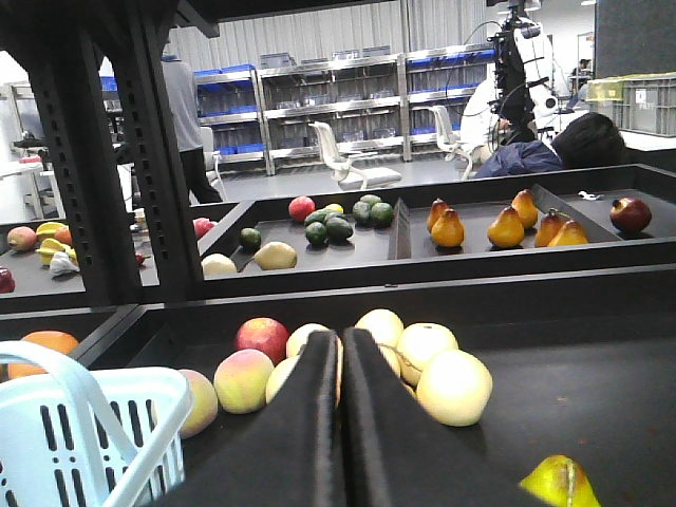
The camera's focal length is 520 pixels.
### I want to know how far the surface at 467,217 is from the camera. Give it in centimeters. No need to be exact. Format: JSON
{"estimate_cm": 144}

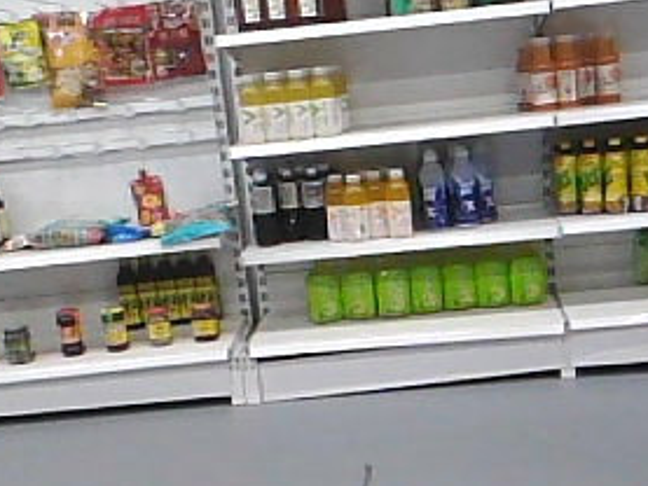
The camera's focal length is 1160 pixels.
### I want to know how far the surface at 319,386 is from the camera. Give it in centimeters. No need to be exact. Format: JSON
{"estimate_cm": 316}

